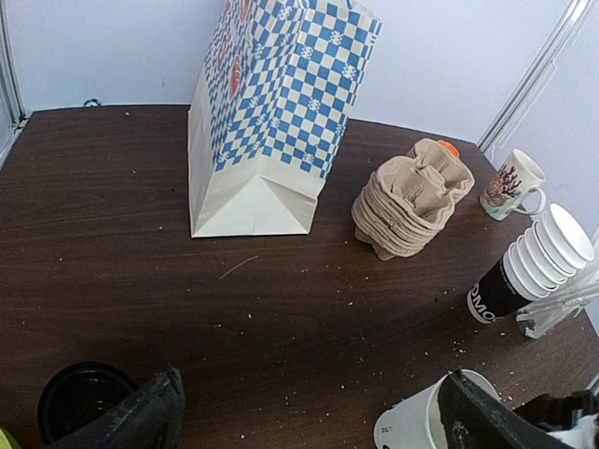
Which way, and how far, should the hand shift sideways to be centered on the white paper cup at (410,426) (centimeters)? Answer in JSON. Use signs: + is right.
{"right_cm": 8}
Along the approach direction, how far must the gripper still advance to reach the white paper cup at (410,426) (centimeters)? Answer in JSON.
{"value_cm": 7}
